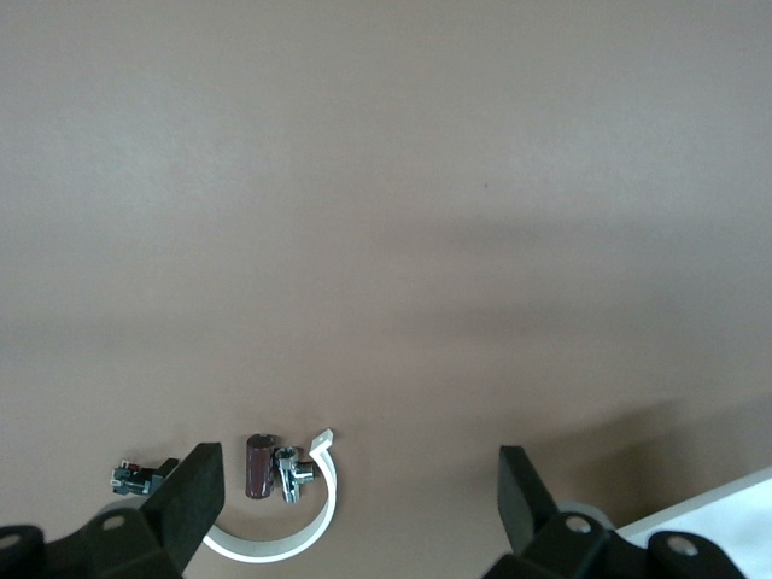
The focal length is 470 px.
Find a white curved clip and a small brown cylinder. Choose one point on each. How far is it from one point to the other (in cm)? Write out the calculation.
White curved clip: pixel (247, 551), depth ≈ 51.7 cm
Small brown cylinder: pixel (261, 445), depth ≈ 48.5 cm
Offset across the image ≈ 13.2 cm
Depth offset = 51.7 - 48.5 = 3.2 cm
Straight-line distance = sqrt(offset across the image^2 + depth offset^2) = sqrt(13.2^2 + 3.2^2) = 13.6 cm
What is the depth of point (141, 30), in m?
0.411
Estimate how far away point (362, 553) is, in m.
0.547
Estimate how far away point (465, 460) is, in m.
0.534
